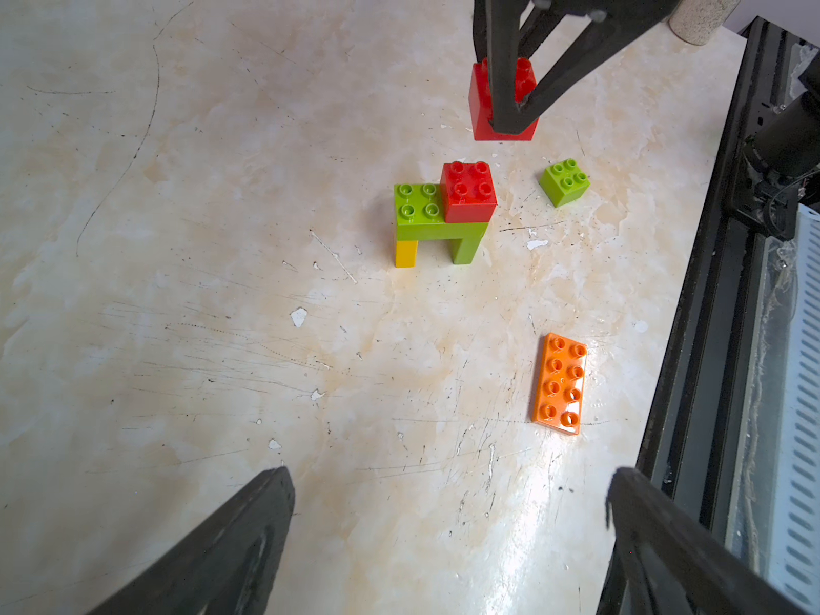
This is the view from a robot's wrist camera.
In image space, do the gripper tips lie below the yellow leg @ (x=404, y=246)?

Yes.

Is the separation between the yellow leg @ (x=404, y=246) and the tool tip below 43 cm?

Yes.

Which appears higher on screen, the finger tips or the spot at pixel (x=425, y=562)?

The finger tips.

